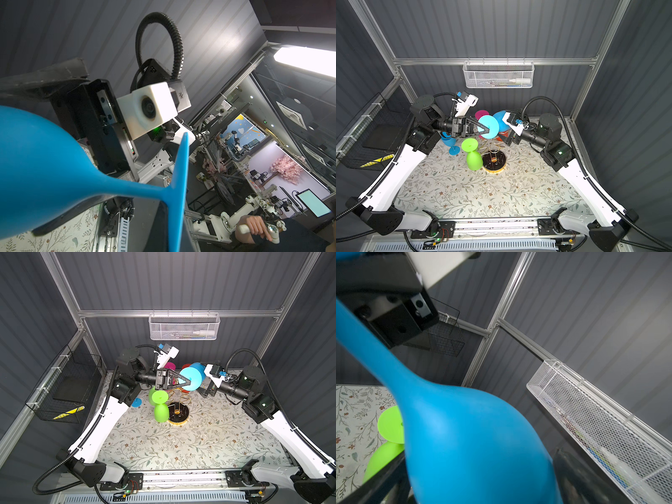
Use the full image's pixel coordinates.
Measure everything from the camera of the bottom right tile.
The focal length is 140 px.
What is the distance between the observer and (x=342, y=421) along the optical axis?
16.03 inches

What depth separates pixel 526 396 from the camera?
0.670 meters

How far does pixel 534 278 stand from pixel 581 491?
2.582 feet

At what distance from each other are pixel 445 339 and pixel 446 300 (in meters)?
0.171

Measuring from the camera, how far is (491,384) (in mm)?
841

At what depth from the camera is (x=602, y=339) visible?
0.494 m

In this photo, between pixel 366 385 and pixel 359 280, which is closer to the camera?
pixel 359 280

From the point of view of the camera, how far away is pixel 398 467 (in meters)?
0.067

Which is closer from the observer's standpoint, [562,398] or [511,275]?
[562,398]

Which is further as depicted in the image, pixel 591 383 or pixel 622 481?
pixel 591 383

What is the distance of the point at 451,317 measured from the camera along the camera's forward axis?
63.1 centimetres

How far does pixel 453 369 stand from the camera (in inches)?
33.37

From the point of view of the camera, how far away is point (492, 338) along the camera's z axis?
0.839 m

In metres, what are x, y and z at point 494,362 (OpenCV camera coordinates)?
(-0.062, -0.085, 0.830)

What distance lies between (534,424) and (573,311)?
45.0cm

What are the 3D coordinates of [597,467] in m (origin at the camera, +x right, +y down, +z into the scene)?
(0.283, 0.258, 0.483)

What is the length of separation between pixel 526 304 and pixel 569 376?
1.300ft
